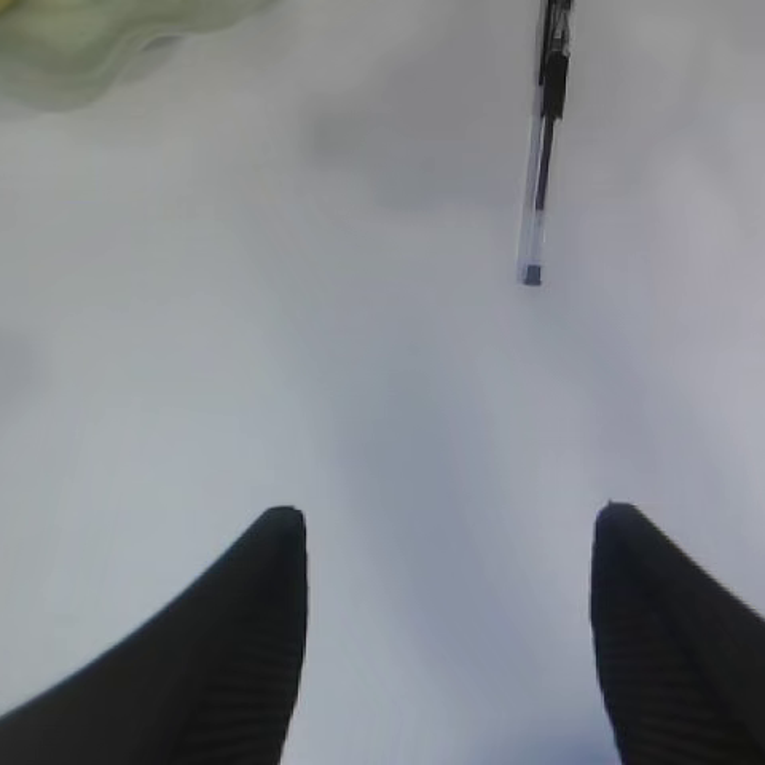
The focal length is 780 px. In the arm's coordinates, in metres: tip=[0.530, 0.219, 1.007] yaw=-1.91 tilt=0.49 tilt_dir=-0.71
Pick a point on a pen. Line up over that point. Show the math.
Pen: at (555, 48)
Where the gripper would land: (343, 473)
Error right in the picture ≈ 0.098 m
Error up in the picture ≈ 0.201 m
Picture right, in the arm's axes = (cos(yaw), sin(yaw)) = (cos(-1.91), sin(-1.91)) = (-0.333, -0.943)
Picture up, in the arm's axes = (-sin(yaw), cos(yaw)) = (0.943, -0.333)
Move = error right × picture right + error up × picture up = 0.098 × (-0.333, -0.943) + 0.201 × (0.943, -0.333) = (0.157, -0.159) m
Target = tip + move = (0.530, 0.219) + (0.157, -0.159) = (0.687, 0.060) m
Distance to move = √(0.157² + (-0.159)²) = 0.223 m
Lined up before the move (within 0.02 m)? 0.223 ≥ 0.02, so no
